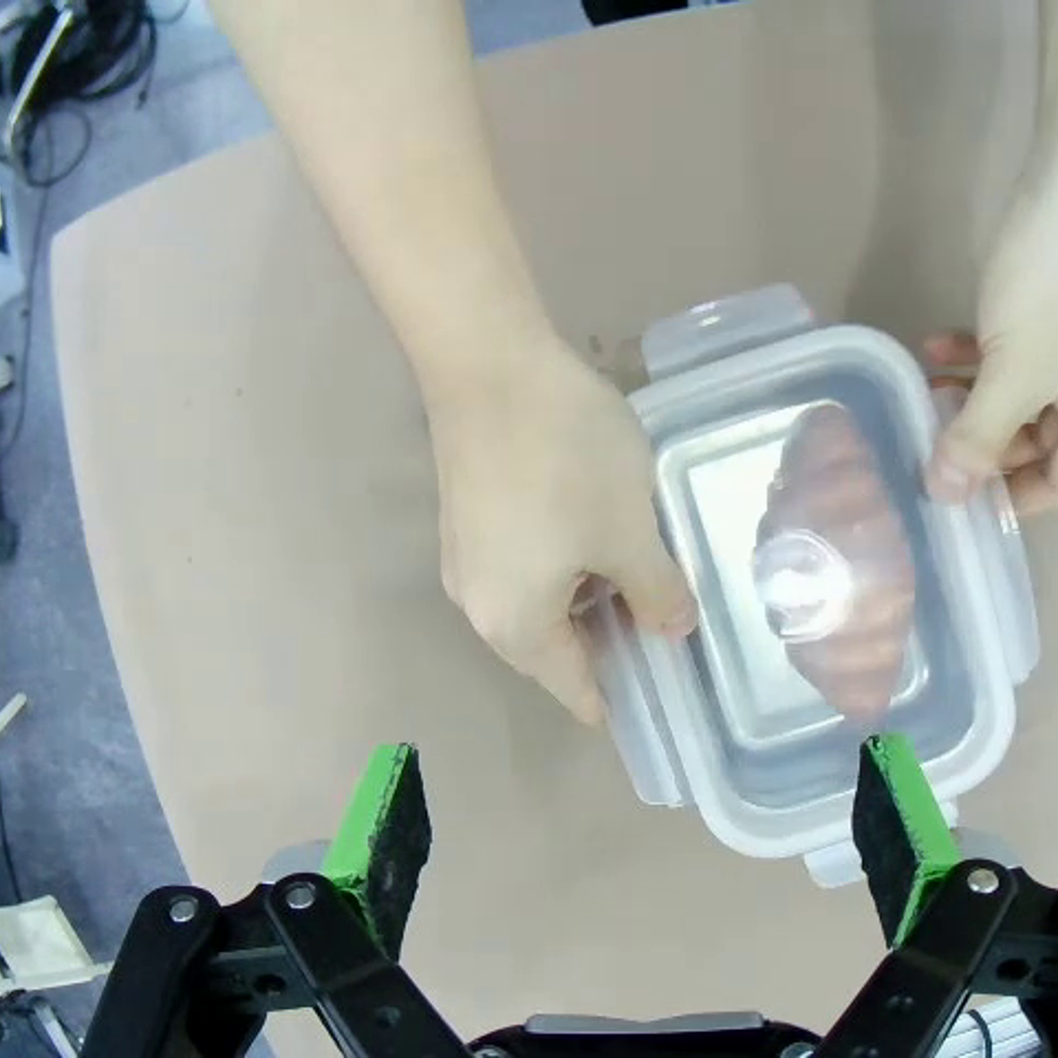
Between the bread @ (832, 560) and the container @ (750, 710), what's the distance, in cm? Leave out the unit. 8.9
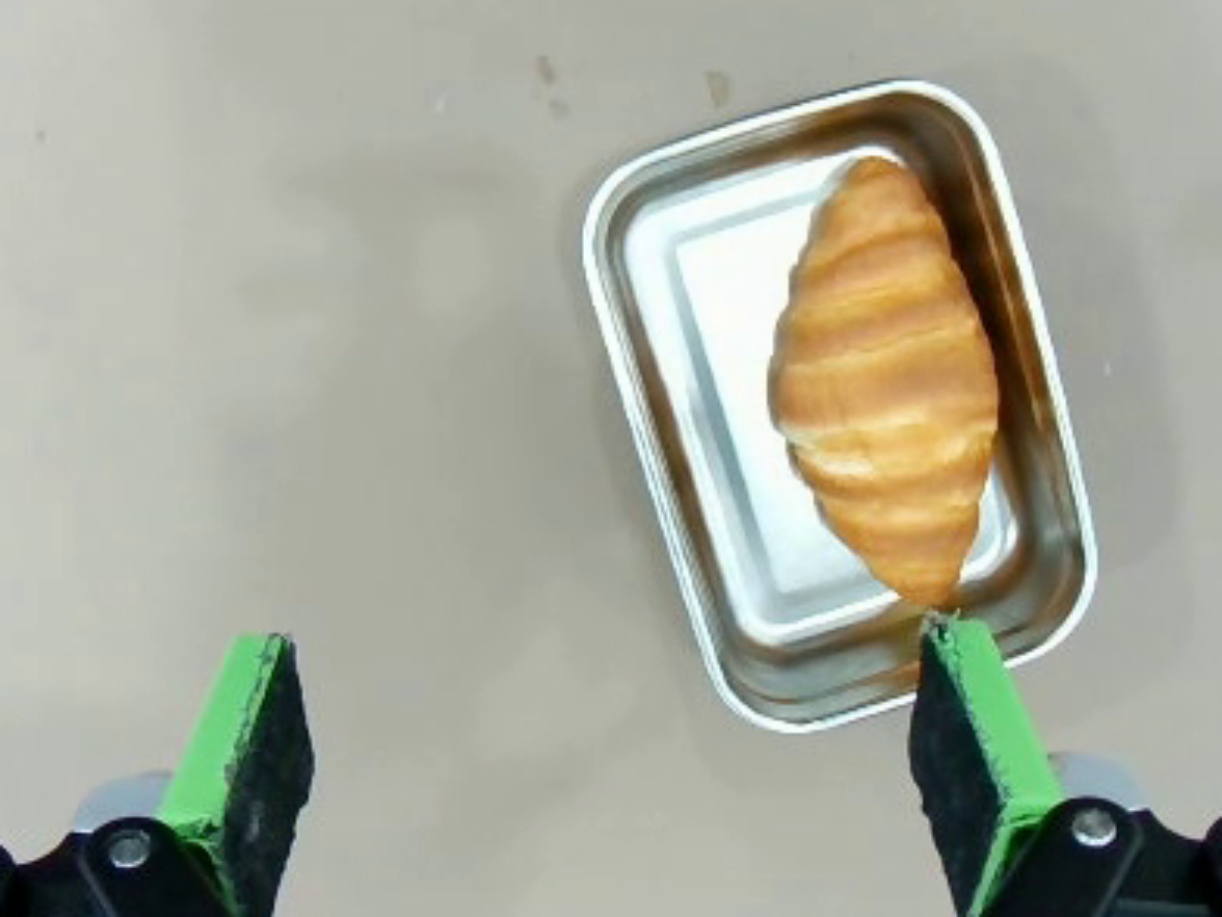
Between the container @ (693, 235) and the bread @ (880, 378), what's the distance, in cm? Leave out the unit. 8.0
